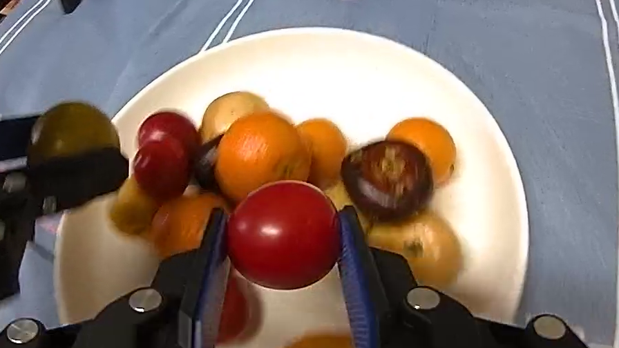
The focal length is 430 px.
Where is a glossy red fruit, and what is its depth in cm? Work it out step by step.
Position in the image: (284, 234)
Opposite edges: (226, 235), (340, 235)
Size in the image = 340 - 226 = 114 px
True size: about 3.0 cm
Distance = focal length * true size / size in the image = 430 * 3.0 / 114 = 11.3 cm
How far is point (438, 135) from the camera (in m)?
0.201
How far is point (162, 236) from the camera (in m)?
0.197
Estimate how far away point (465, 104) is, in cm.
21.5
